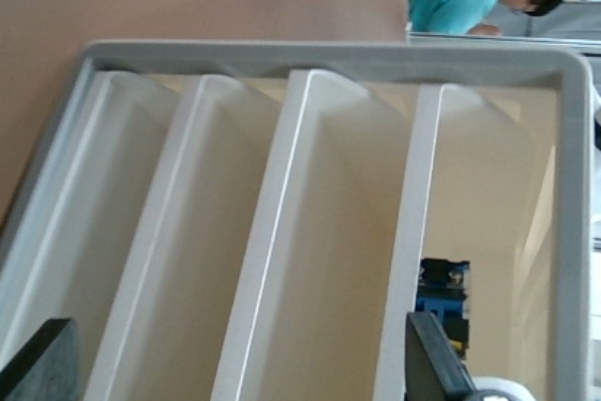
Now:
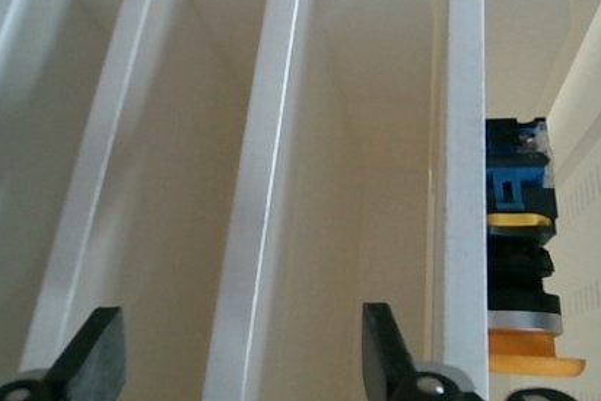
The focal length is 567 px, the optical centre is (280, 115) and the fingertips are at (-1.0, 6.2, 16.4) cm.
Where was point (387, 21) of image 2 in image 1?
[380, 144]
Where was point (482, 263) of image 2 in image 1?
[401, 374]
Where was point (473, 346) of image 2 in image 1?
out of view
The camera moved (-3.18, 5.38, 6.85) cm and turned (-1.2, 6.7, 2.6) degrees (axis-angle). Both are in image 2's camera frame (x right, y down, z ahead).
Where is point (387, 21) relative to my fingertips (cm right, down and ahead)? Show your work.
In image 1: (380, 144)
Lens distortion: small
Corrected for the turn = (380, 144) rotated by (1.2, -6.7, -2.6) degrees = (314, 129)
Parallax in y = 129 - 21 = 108 px
Pixels from centre = 129 - 115 = 14 px
Depth = (focal length * move down - pixels from centre * move ahead) / parallax = (567 * 5.38 - 14 * 6.85) / 108 = (3050.46 - 95.9) / 108 = 2954.56 / 108 = 27.4 cm
Right of the camera = (x - centre x) * depth / focal length = (387 - 280) * 27.4 / 567 = 5.2 cm
Down from the camera = (y - centre y) * depth / focal length = (21 - 115) * 27.4 / 567 = -4.5 cm
Offset = (right, down, depth) - fingertips = (5.2, -4.5, 27.4) - (-1.0, 6.2, 16.4) = (6.2, -10.7, 11.0) cm
Between the fingers? no
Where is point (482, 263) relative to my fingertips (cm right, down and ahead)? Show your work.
In image 1: (401, 374)
Lens distortion: small
Corrected for the turn = (401, 374) rotated by (1.2, -6.7, -2.6) degrees = (343, 351)
Parallax in x = 343 - 482 = -139 px
Pixels from centre = 343 - 280 = 63 px
Depth = (focal length * move right - pixels from centre * move ahead) / parallax = (567 * (-3.18) - 63 * 6.85) / (-139) = (-1803.06 - 431.55) / (-139) = -2234.61 / (-139) = 16.1 cm
Right of the camera = (x - centre x) * depth / focal length = (482 - 280) * 16.1 / 567 = 5.7 cm
Down from the camera = (y - centre y) * depth / focal length = (263 - 115) * 16.1 / 567 = 4.2 cm
Offset = (right, down, depth) - fingertips = (5.7, 4.2, 16.1) - (-1.0, 6.2, 16.4) = (6.7, -2.0, -0.3) cm
Between the fingers? no
